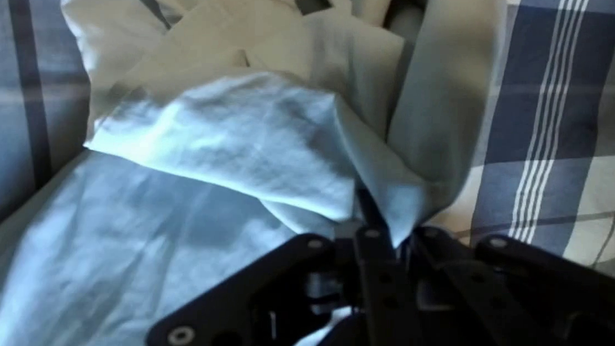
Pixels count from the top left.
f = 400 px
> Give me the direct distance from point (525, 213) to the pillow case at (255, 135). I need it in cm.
I'd say 36.3 cm.
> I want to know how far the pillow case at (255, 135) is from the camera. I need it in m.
It's about 0.184 m away.
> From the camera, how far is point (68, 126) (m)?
It's roughly 0.248 m from the lens.
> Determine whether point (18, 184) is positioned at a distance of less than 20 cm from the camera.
No.
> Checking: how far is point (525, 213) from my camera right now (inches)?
Roughly 17.1 in from the viewpoint.
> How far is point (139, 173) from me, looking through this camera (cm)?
That's 23.4 cm.
